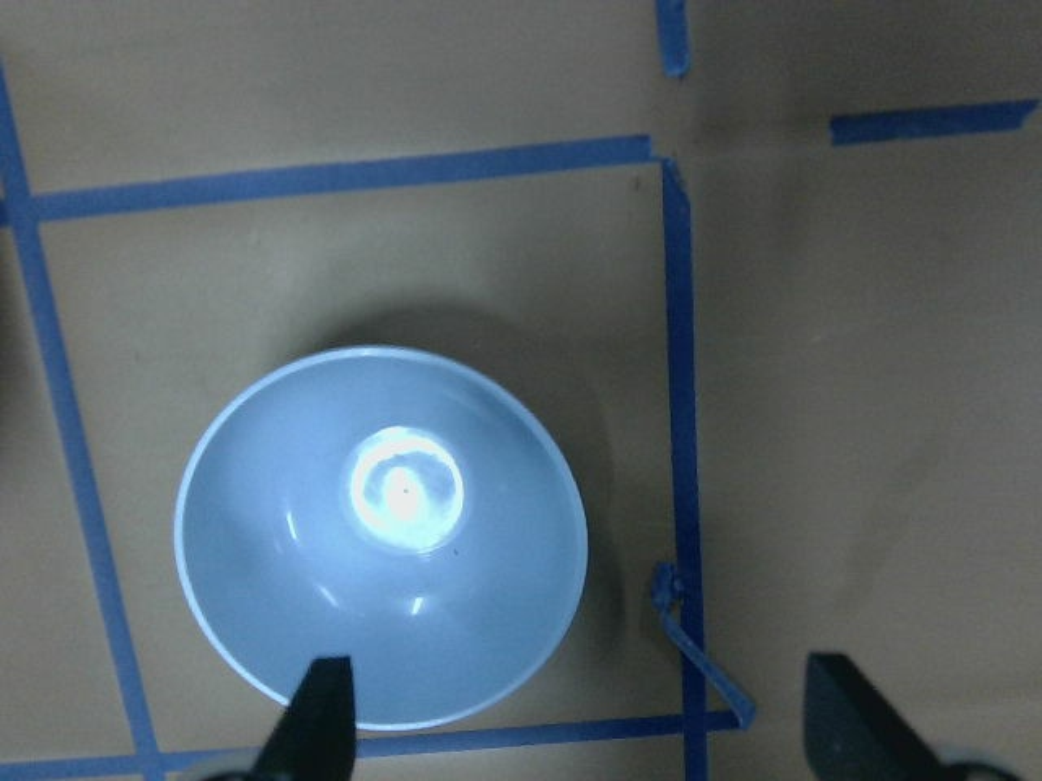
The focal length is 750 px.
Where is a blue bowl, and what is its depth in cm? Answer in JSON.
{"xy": [378, 508], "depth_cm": 29.7}
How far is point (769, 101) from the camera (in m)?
0.262
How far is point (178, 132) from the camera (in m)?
0.265
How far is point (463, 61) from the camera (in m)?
0.259
